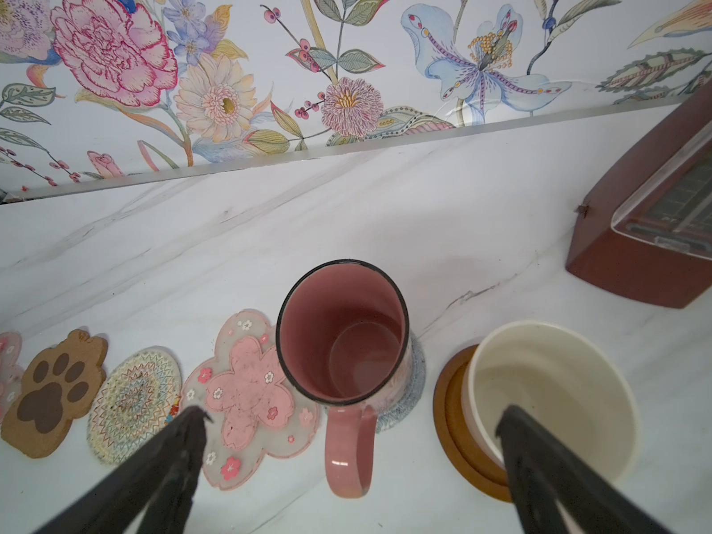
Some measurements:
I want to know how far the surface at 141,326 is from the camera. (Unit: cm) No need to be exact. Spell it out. thirty-six centimetres
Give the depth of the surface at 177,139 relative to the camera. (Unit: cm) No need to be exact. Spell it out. forty-seven centimetres
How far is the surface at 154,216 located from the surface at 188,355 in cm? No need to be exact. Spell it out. twenty-three centimetres
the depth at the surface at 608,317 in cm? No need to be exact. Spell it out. twenty-eight centimetres
